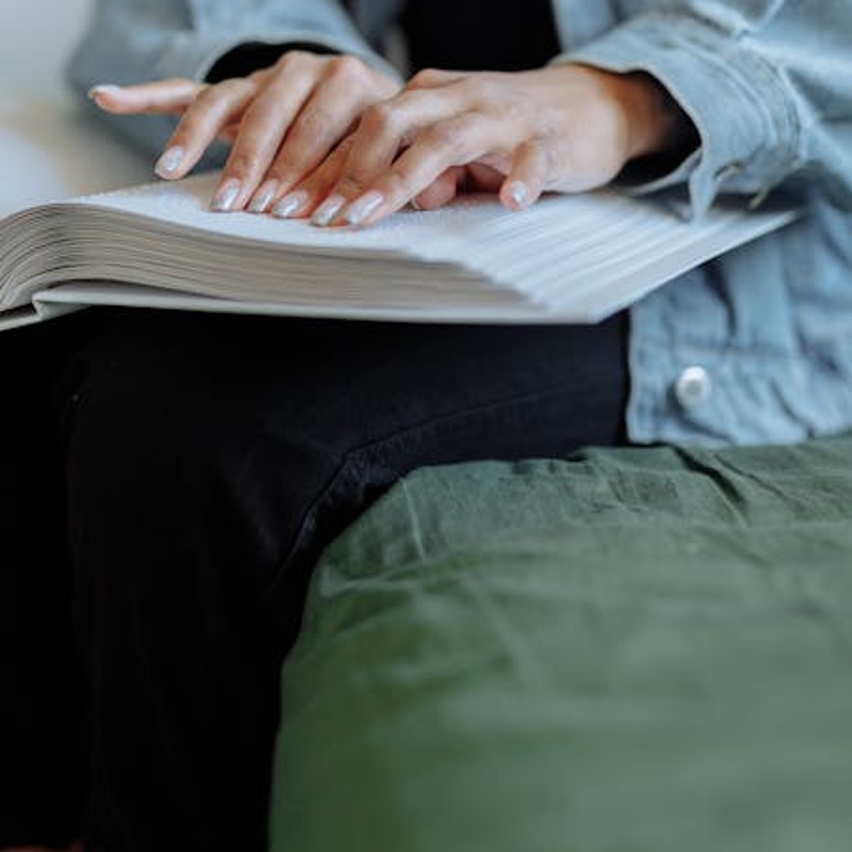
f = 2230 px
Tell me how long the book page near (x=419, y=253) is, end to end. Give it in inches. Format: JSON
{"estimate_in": 11.2}
